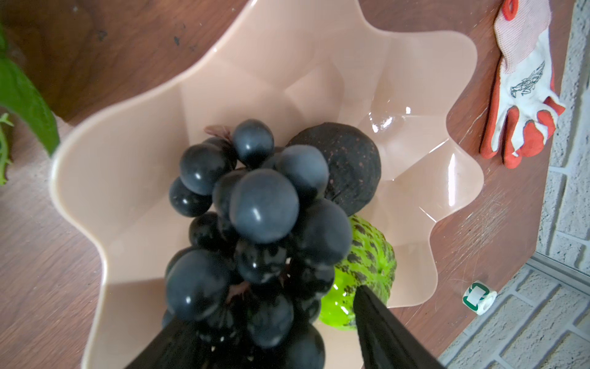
Prompt: What's the spacing between the jaw tips and the bright green round fruit at 364,265? Measure in mm. No need to be exact. Leave out the unit.
Response: 60

